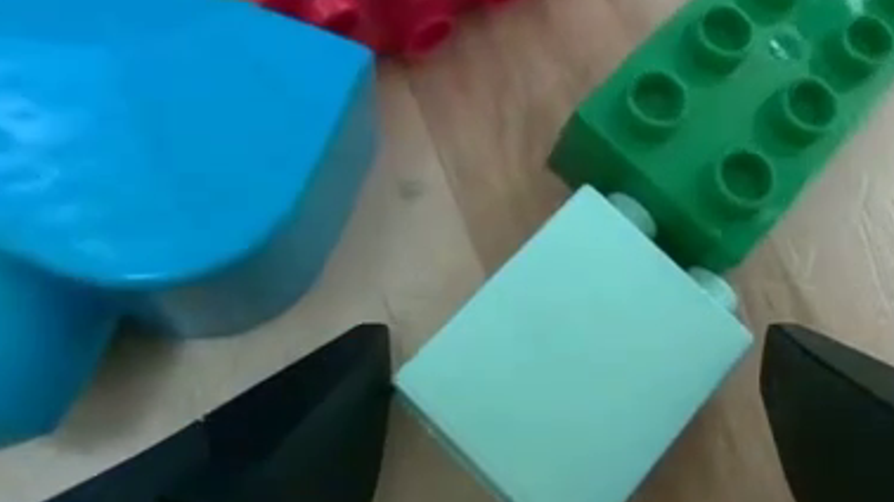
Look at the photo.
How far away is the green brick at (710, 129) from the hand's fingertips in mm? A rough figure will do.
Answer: roughly 37 millimetres
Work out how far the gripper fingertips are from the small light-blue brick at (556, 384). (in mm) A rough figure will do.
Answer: roughly 18 millimetres
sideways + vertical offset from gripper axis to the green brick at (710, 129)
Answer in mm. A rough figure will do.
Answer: right by 16 millimetres, then up by 32 millimetres
